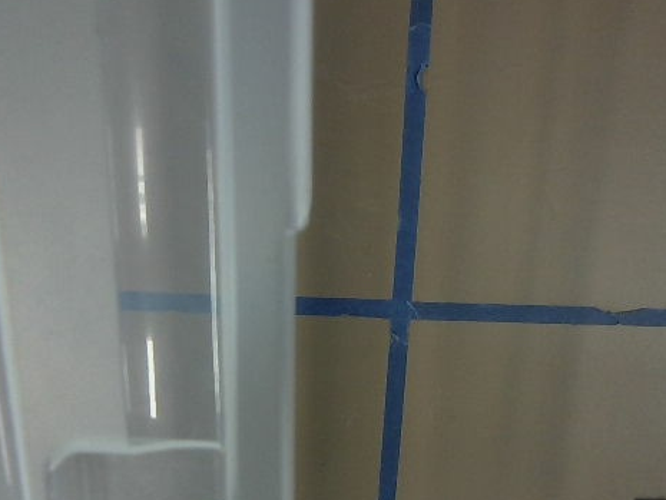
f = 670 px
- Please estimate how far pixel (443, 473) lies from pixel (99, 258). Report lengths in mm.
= 214
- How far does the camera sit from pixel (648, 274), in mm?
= 333
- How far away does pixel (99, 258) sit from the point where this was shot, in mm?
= 329
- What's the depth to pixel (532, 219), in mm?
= 325
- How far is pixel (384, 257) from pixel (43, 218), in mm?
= 162
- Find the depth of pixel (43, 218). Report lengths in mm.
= 323
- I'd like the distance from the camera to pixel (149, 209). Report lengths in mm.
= 322
